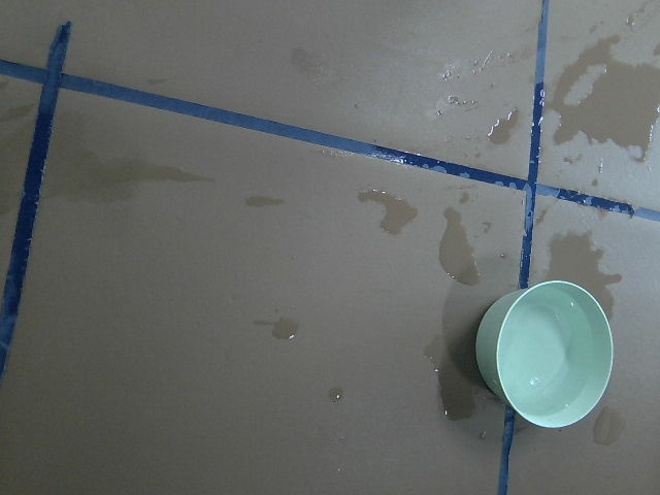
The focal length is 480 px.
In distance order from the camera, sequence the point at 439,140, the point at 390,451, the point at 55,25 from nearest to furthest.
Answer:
the point at 55,25, the point at 390,451, the point at 439,140

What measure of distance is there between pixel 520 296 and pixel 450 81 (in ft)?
0.637

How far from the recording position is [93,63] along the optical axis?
1.079ft

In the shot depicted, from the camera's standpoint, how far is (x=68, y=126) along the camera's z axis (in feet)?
1.058

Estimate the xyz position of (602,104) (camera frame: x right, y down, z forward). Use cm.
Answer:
(27.2, -14.5, 47.7)

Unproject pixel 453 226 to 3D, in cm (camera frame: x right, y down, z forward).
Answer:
(10.6, -2.1, 41.6)

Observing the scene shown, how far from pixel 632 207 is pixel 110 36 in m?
0.494

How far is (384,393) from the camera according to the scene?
388 mm

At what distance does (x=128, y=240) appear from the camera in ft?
1.088

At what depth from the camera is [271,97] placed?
368mm

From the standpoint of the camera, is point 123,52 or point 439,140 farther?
point 439,140

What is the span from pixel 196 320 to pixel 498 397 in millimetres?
256

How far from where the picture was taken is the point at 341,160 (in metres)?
0.385

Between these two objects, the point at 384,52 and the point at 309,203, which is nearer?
the point at 309,203

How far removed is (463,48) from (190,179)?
267 mm

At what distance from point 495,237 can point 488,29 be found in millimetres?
190

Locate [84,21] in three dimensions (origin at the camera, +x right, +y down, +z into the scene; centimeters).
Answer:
(-16.9, -15.7, 32.8)

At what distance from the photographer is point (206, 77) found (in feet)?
1.159

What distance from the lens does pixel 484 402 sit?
1.372ft

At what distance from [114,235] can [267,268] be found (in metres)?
0.108

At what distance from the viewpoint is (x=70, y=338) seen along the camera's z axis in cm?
31.8

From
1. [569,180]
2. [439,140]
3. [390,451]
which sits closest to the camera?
[390,451]

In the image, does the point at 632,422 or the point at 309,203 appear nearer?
the point at 309,203
